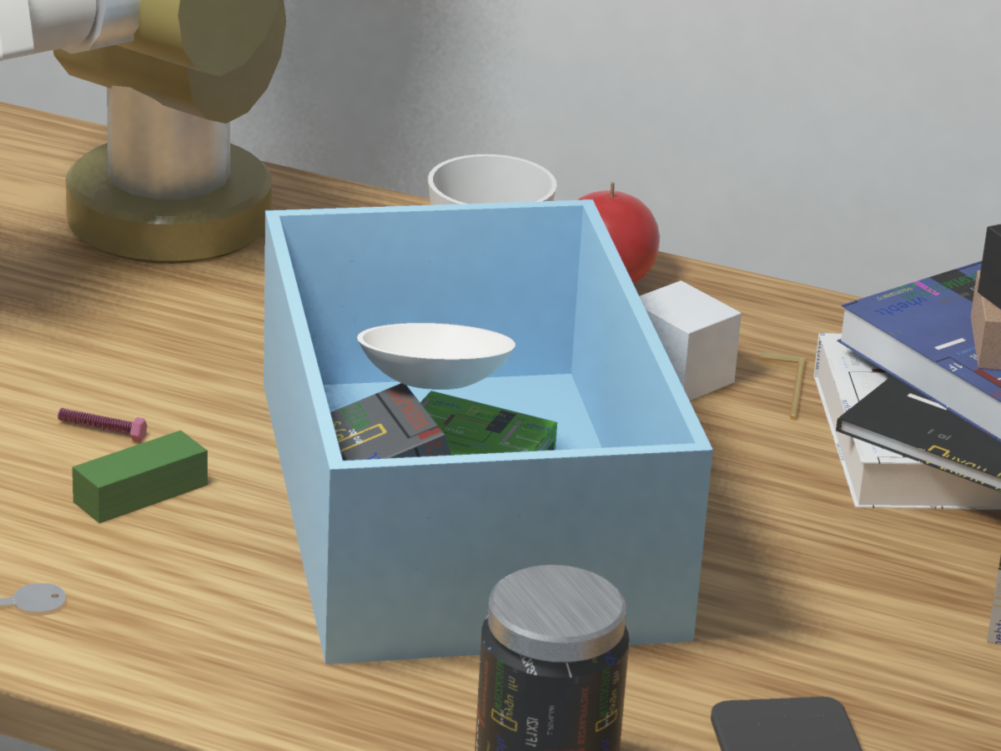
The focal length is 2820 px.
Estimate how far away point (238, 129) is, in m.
2.335
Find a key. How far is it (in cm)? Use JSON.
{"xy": [37, 599], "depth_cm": 152.1}
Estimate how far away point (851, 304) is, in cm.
173.4
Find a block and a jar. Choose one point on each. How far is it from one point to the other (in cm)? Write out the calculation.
Block: at (696, 336), depth ≈ 173.2 cm
Jar: at (552, 662), depth ≈ 134.5 cm
Difference across the image ≈ 18.7 cm
Depth difference = 173.2 - 134.5 = 38.7 cm
Distance = √(difference across the image² + depth difference²) = √(18.7² + 38.7²) = 43.0 cm
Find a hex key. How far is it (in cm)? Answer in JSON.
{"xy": [797, 380], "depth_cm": 177.7}
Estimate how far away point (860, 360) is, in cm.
174.5
